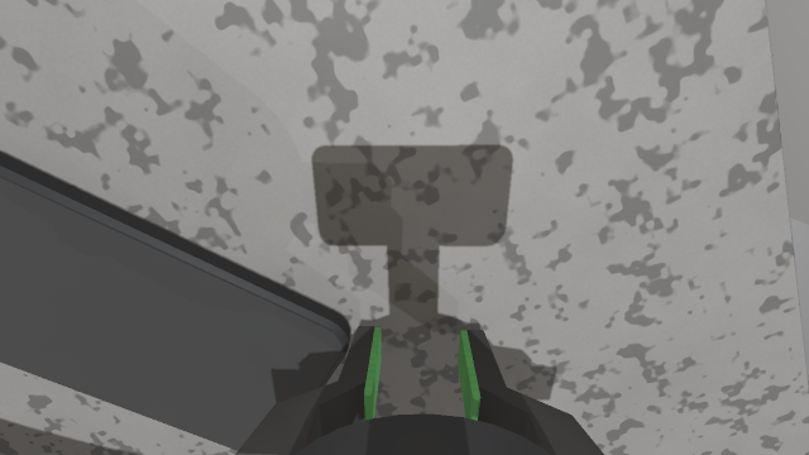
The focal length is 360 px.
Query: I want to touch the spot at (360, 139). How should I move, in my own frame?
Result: left: 1.7 cm, up: 6.2 cm and forward: 0.6 cm
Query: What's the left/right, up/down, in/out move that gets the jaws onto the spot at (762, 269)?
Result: right: 10.3 cm, up: 2.4 cm and forward: 0.8 cm
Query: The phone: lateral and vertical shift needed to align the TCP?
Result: left: 8.1 cm and up: 1.1 cm
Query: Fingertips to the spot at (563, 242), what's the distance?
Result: about 5.3 cm
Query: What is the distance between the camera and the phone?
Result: about 10.9 cm
